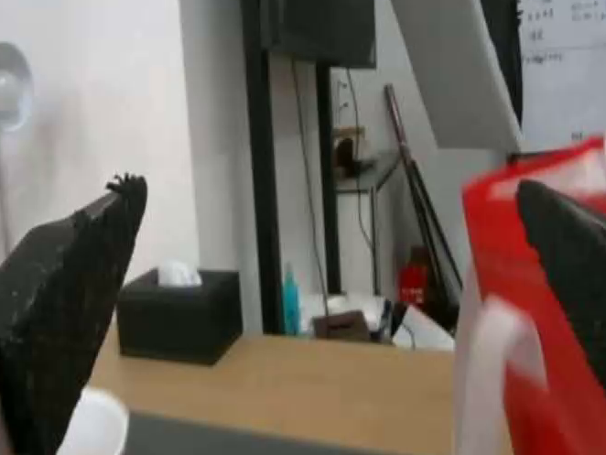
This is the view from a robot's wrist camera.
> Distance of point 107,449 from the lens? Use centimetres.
Point 107,449 sits about 49 centimetres away.
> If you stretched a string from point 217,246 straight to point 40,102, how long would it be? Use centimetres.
About 47 centimetres apart.
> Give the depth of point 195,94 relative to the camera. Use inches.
It's 35 inches away.
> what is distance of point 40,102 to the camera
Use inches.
The depth is 39 inches.
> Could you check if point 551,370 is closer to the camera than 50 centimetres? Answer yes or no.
Yes.
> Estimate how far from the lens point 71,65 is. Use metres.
I'd say 0.94 metres.
